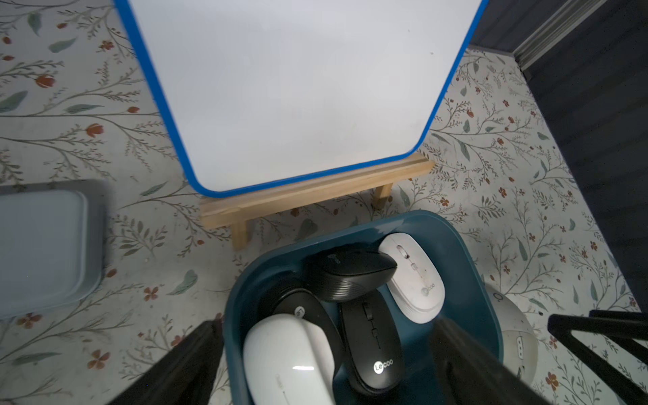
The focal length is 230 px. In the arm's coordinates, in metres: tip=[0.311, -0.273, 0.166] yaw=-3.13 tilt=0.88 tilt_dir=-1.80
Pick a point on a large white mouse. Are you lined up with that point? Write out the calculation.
Large white mouse: pixel (290, 354)
Going straight down, the gripper lands at: (289, 315)
Error right in the picture ≈ 0.002 m
Error up in the picture ≈ -0.025 m
Picture right, in the arm's axes = (cos(yaw), sin(yaw)) = (cos(-3.13), sin(-3.13)) = (-1.000, -0.012)
Picture up, in the arm's axes = (-sin(yaw), cos(yaw)) = (0.012, -1.000)
Move = error right × picture right + error up × picture up = 0.002 × (-1.000, -0.012) + (-0.025) × (0.012, -1.000) = (-0.002, 0.025) m
Target = tip + move = (0.311, -0.273) + (-0.002, 0.025) = (0.309, -0.248) m
Length of the move = √((-0.002)² + 0.025²) = 0.025 m
Lined up (within 0.02 m)? 0.025 ≥ 0.02, so no
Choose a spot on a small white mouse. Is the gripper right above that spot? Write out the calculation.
Small white mouse: pixel (413, 280)
Going straight down, the gripper lands at: (289, 315)
Error right in the picture ≈ 0.141 m
Error up in the picture ≈ 0.030 m
Picture right, in the arm's axes = (cos(yaw), sin(yaw)) = (cos(-3.13), sin(-3.13)) = (-1.000, -0.012)
Picture up, in the arm's axes = (-sin(yaw), cos(yaw)) = (0.012, -1.000)
Move = error right × picture right + error up × picture up = 0.141 × (-1.000, -0.012) + 0.030 × (0.012, -1.000) = (-0.141, -0.032) m
Target = tip + move = (0.311, -0.273) + (-0.141, -0.032) = (0.170, -0.305) m
Length of the move = √((-0.141)² + (-0.032)²) = 0.145 m
Lined up (within 0.02 m)? 0.145 ≥ 0.02, so no
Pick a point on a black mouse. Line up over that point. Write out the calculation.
Black mouse: pixel (372, 347)
Going straight down, the gripper lands at: (289, 315)
Error right in the picture ≈ 0.085 m
Error up in the picture ≈ -0.029 m
Picture right, in the arm's axes = (cos(yaw), sin(yaw)) = (cos(-3.13), sin(-3.13)) = (-1.000, -0.012)
Picture up, in the arm's axes = (-sin(yaw), cos(yaw)) = (0.012, -1.000)
Move = error right × picture right + error up × picture up = 0.085 × (-1.000, -0.012) + (-0.029) × (0.012, -1.000) = (-0.085, 0.028) m
Target = tip + move = (0.311, -0.273) + (-0.085, 0.028) = (0.226, -0.245) m
Length of the move = √((-0.085)² + 0.028²) = 0.089 m
Already lined up (within 0.02 m)? 0.089 ≥ 0.02, so no
